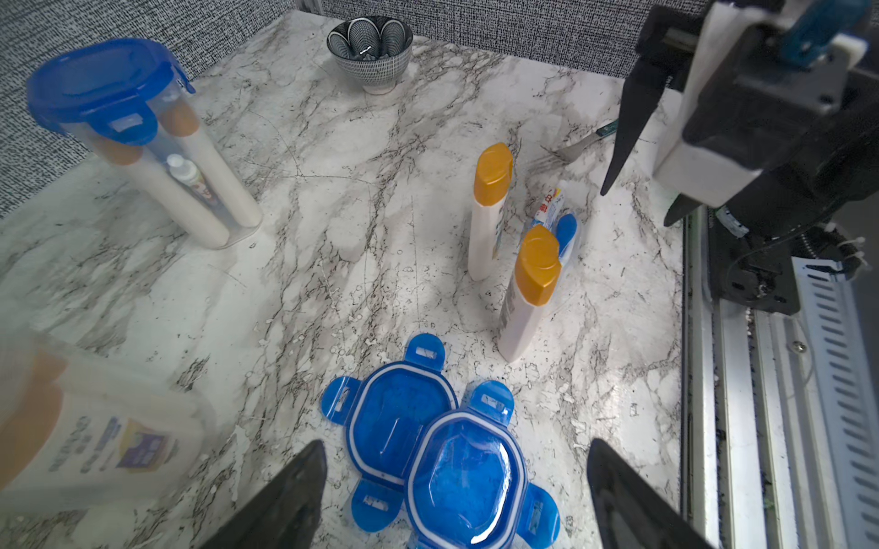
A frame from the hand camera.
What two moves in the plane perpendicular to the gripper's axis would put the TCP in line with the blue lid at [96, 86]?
Aligning the claw with the blue lid at [96, 86] in the end effector's frame takes 0.223 metres to the left and 0.102 metres up.
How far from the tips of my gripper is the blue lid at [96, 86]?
The fingertips are 0.295 metres from the blue lid at [96, 86].
